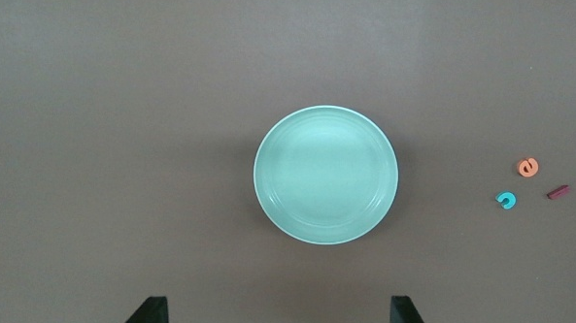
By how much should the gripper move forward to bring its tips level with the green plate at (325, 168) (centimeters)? 37.4 centimeters
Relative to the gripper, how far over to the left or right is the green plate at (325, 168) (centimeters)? right: 4.1 centimeters
